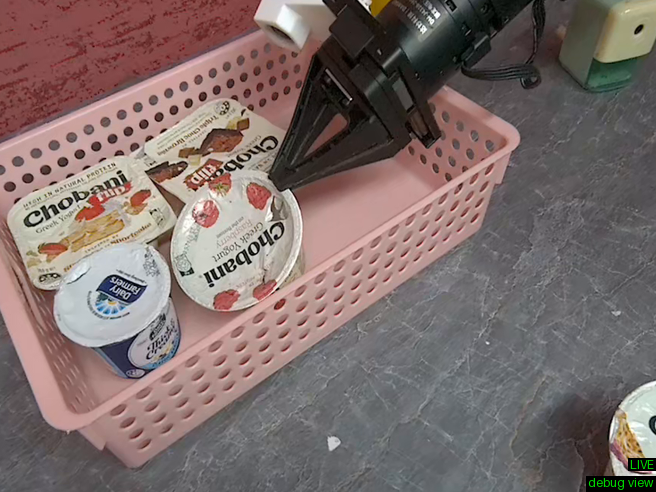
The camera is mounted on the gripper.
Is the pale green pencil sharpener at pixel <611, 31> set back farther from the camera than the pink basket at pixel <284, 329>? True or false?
True
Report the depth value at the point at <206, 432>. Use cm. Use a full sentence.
The point at <206, 432> has a depth from the camera of 32.1 centimetres.
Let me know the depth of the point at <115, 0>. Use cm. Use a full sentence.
From where the picture was taken, the point at <115, 0> is about 57.1 centimetres away.
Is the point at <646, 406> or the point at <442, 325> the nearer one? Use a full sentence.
Between the point at <646, 406> and the point at <442, 325>, the lens is nearest to the point at <646, 406>.
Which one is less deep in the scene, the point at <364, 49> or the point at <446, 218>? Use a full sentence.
Between the point at <446, 218> and the point at <364, 49>, the nearer to the camera turns out to be the point at <364, 49>.
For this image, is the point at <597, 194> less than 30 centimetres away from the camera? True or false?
False
